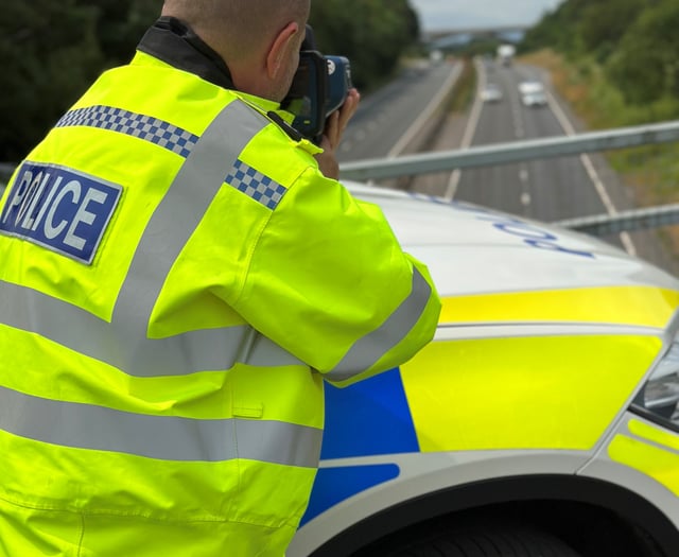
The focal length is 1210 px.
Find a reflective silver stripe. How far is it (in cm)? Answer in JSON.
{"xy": [185, 209], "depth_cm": 140.4}
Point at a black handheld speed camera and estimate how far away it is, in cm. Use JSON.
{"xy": [316, 88], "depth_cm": 170.8}
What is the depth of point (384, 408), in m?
1.712
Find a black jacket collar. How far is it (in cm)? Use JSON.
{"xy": [185, 51], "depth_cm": 146.7}
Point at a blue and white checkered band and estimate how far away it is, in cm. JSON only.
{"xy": [133, 126], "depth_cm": 143.9}
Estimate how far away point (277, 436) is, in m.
1.451
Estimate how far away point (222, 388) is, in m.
1.441
